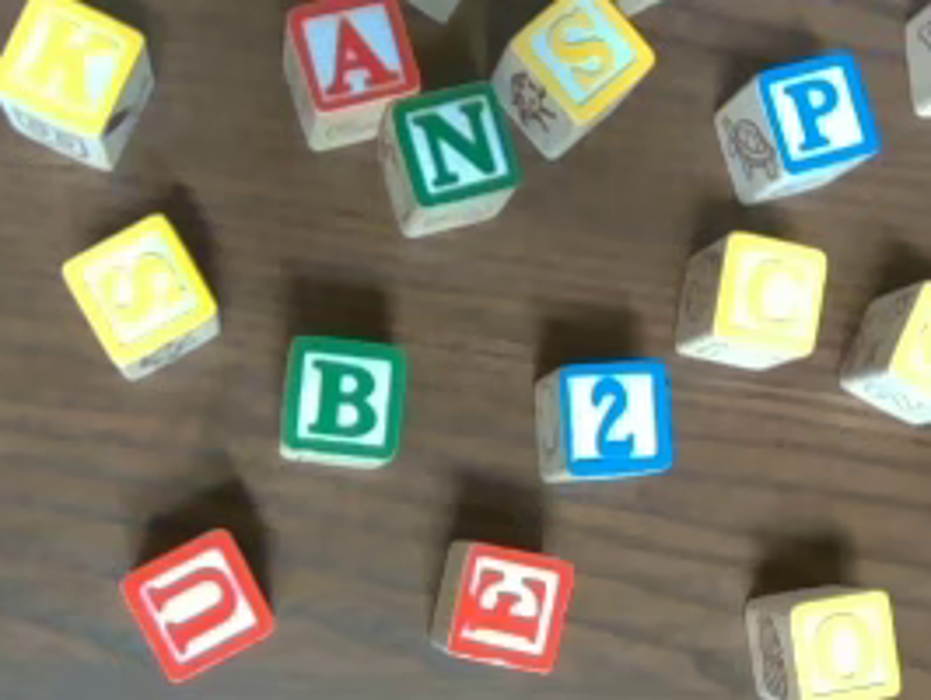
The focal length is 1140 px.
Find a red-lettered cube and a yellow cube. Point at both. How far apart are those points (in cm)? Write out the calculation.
Red-lettered cube: pixel (194, 593), depth ≈ 28.9 cm
Yellow cube: pixel (138, 288), depth ≈ 28.9 cm
Difference across the image ≈ 7.9 cm
Depth difference = 28.9 − 28.9 = 0.0 cm
Total distance = √(difference across the image² + depth difference²) = √(7.9² + 0.0²) = 7.9 cm
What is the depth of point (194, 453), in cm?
32.0
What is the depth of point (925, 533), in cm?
34.9
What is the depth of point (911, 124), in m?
0.351
